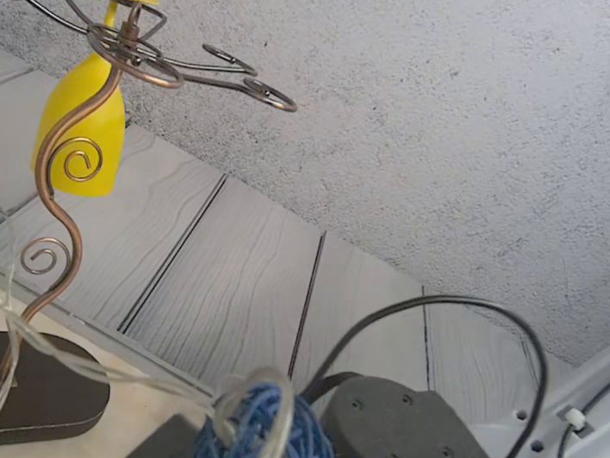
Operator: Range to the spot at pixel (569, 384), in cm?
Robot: 33.8
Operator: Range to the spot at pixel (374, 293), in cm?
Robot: 72.1
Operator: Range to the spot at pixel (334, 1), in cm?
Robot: 61.9
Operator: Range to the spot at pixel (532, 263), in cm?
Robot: 71.0
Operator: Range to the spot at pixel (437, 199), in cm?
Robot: 68.6
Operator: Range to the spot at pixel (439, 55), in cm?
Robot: 63.8
